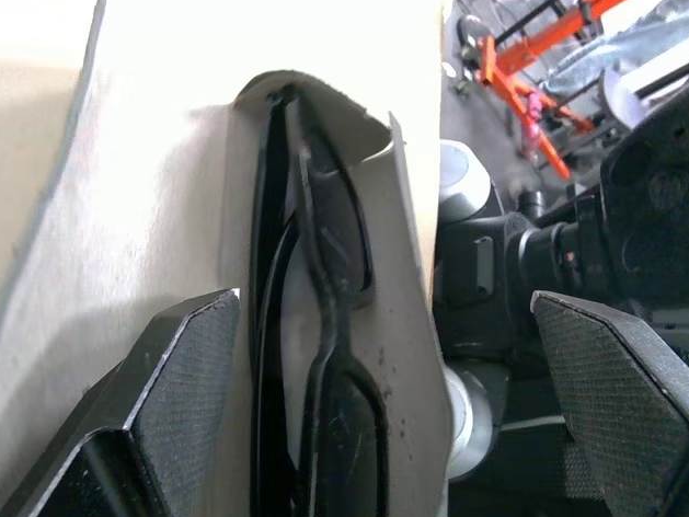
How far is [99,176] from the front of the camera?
103 mm

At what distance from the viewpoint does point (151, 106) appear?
119mm

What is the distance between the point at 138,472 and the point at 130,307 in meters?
0.046

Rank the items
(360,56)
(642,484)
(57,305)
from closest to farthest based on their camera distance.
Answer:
1. (642,484)
2. (57,305)
3. (360,56)

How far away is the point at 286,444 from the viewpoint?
111 mm

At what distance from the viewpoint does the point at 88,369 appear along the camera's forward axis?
89 millimetres

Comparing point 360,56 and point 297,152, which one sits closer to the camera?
point 297,152

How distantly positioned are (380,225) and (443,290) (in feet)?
0.776

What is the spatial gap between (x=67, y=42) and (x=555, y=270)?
0.948 ft

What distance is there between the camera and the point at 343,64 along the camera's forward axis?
0.611 feet

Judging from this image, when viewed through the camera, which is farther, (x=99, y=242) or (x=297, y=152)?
(x=297, y=152)

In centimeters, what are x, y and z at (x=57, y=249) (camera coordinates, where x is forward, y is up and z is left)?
(9.4, 0.2, 6.3)

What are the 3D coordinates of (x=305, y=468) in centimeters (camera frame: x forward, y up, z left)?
(10.9, -5.4, 1.0)

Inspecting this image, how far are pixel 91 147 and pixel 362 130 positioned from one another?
72 millimetres

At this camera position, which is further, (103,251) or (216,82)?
(216,82)

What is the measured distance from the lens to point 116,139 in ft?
0.358

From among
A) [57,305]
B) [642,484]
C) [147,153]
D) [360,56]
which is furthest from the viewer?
[360,56]

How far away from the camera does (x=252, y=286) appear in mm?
121

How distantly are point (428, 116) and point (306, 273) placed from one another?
12.9 cm

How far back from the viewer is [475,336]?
0.314 m

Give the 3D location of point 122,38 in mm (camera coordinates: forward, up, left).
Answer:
(119, 62, 62)

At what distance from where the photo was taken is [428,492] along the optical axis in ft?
0.350

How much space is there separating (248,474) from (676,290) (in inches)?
9.01
